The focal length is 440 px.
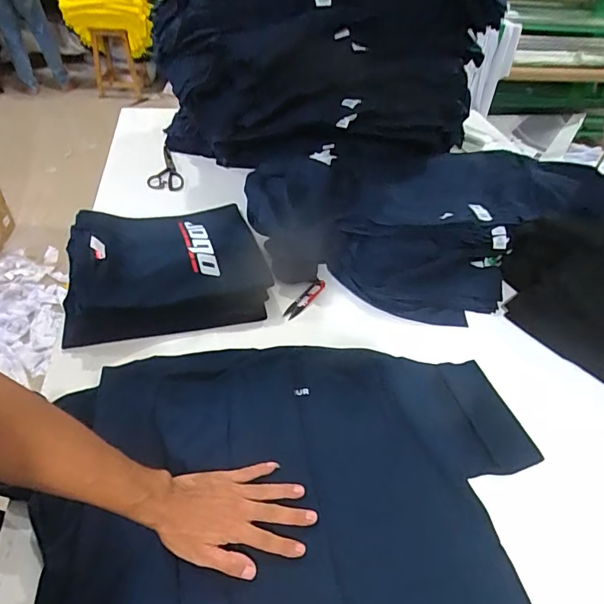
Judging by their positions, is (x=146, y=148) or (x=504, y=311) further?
(x=146, y=148)

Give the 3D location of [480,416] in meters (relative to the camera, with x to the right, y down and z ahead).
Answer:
(0.271, 0.175, 0.677)

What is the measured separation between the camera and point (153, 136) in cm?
135.5

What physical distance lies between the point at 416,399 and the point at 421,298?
22.9cm

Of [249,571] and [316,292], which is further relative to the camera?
[316,292]

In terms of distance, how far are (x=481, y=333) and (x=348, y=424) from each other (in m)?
0.330

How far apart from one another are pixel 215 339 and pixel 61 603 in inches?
15.66

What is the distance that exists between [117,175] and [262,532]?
4.508 ft

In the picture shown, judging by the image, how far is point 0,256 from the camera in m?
2.150

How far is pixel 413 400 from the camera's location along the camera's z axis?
27.20 inches

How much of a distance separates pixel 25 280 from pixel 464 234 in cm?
197.4

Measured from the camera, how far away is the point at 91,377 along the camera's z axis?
0.699 meters

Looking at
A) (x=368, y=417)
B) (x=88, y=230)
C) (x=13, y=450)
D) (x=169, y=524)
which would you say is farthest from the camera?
(x=88, y=230)

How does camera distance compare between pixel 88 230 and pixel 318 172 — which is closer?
pixel 88 230

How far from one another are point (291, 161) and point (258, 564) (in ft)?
2.589

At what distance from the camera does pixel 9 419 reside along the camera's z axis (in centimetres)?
38.4

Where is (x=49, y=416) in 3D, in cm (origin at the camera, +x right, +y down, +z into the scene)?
(-23.6, 10.7, 41.5)

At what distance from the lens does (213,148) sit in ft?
3.893

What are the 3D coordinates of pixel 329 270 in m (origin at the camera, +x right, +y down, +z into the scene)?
(0.057, -0.066, 0.916)

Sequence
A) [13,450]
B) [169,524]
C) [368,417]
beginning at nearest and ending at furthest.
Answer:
1. [13,450]
2. [169,524]
3. [368,417]

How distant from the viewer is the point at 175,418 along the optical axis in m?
0.642

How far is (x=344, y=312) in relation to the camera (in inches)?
32.59

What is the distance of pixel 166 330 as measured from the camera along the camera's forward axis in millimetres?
766
